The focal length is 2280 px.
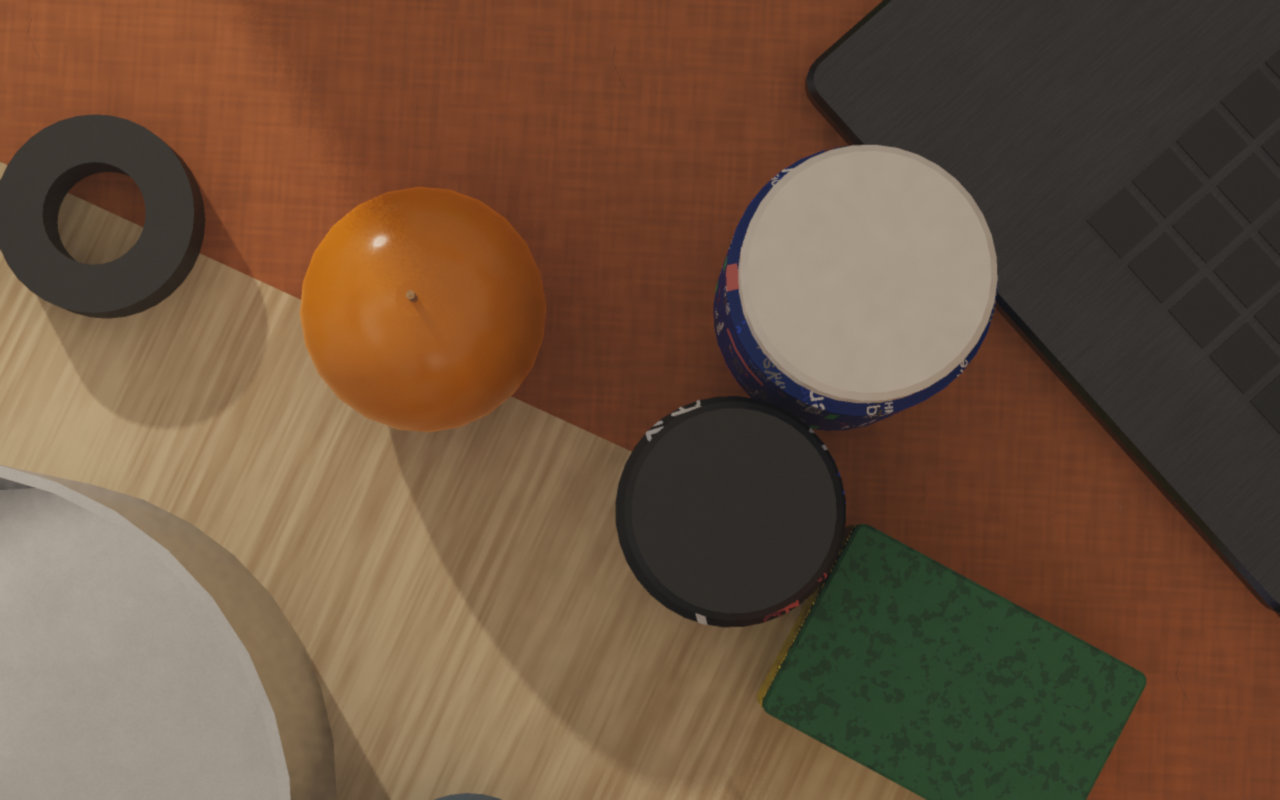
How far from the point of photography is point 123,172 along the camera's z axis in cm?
72.1

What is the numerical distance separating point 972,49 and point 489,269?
175 mm

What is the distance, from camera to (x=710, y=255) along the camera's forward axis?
729 millimetres

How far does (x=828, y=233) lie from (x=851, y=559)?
0.395 ft

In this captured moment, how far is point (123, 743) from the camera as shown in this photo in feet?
2.34

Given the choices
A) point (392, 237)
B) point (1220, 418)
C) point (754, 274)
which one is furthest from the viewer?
point (1220, 418)

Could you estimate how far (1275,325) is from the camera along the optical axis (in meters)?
0.72

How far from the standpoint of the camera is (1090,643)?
0.72m

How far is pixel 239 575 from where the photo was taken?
0.69 meters

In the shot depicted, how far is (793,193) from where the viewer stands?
61.2 centimetres

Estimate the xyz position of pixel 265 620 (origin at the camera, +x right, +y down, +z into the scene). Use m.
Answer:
(-0.110, 0.065, 0.673)

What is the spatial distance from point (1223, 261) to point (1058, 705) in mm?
150

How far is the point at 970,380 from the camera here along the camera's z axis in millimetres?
727

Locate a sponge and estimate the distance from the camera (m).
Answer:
(946, 681), 0.685 m

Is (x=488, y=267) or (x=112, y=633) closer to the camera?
(x=488, y=267)

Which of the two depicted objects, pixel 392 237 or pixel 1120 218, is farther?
pixel 1120 218

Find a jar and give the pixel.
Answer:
[730, 511]

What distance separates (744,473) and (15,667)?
0.819 feet

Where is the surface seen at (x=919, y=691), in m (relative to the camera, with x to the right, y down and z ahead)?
(0.084, 0.087, 0.685)
